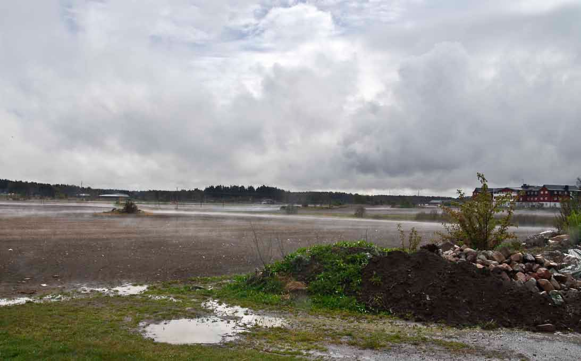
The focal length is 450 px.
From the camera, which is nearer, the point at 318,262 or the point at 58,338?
the point at 58,338

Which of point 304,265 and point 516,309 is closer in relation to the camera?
point 516,309

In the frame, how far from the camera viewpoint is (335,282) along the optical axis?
11.4 meters

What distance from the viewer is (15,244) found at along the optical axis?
69.2 ft

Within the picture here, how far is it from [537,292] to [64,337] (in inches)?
387

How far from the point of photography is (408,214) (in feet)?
223

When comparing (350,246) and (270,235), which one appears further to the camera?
(270,235)

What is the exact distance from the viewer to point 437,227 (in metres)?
40.2

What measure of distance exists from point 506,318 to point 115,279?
11.0 metres

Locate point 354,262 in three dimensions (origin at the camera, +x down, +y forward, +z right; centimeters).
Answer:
(224, 1227, 175)

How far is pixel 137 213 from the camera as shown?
170 ft

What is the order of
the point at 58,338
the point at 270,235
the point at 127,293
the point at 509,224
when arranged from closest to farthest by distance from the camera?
the point at 58,338 → the point at 127,293 → the point at 509,224 → the point at 270,235

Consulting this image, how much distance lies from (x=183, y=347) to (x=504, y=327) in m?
6.34

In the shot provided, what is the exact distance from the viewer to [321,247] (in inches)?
526

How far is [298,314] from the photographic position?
31.9ft

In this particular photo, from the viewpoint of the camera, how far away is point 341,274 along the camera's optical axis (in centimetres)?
1167

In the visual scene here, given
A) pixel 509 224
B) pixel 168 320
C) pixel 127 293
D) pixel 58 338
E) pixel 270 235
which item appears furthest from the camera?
pixel 270 235

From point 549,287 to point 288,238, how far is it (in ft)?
57.6

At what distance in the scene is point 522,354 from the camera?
727 centimetres

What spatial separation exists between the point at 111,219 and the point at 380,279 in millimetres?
36353

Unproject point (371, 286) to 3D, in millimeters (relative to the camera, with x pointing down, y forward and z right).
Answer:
(2604, 11023, 2007)

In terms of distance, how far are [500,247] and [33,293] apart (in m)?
13.9

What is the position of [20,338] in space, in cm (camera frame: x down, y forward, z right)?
(249, 705, -426)
